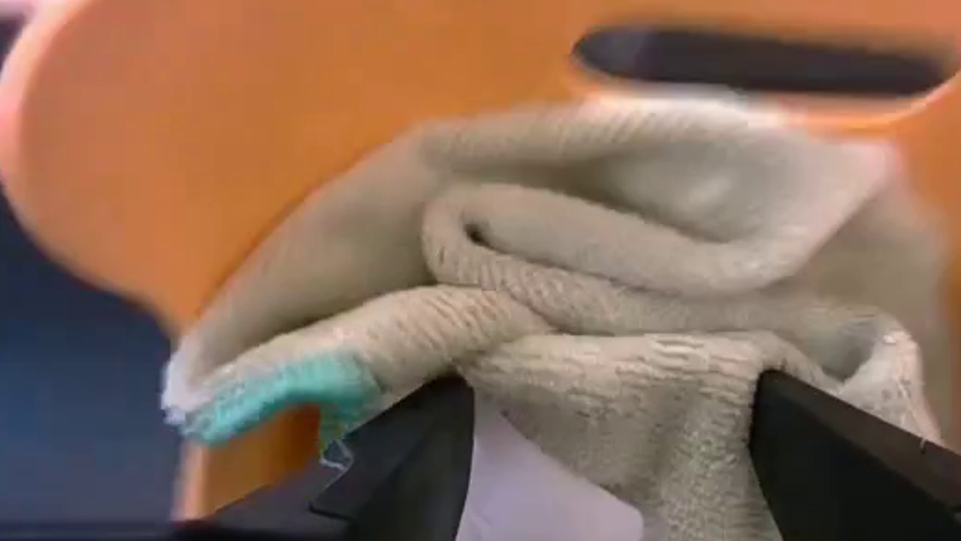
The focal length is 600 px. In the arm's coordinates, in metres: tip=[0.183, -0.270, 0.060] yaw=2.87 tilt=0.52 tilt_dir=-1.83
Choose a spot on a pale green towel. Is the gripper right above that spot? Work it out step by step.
Pale green towel: at (663, 282)
Going straight down, the gripper lands at: (626, 402)
Offset right in the picture ≈ 0.007 m
Offset up in the picture ≈ 0.021 m
Picture right, in the arm's axes = (cos(yaw), sin(yaw)) = (cos(2.87), sin(2.87)) = (-0.963, 0.268)
Picture up, in the arm's axes = (-sin(yaw), cos(yaw)) = (-0.268, -0.963)
Move = offset right × picture right + offset up × picture up = 0.007 × (-0.963, 0.268) + 0.021 × (-0.268, -0.963) = (-0.012, -0.018) m
Target = tip + move = (0.183, -0.270) + (-0.012, -0.018) = (0.171, -0.288) m
Distance to move = √((-0.012)² + (-0.018)²) = 0.022 m
Lined up (within 0.02 m)? 0.022 ≥ 0.02, so no
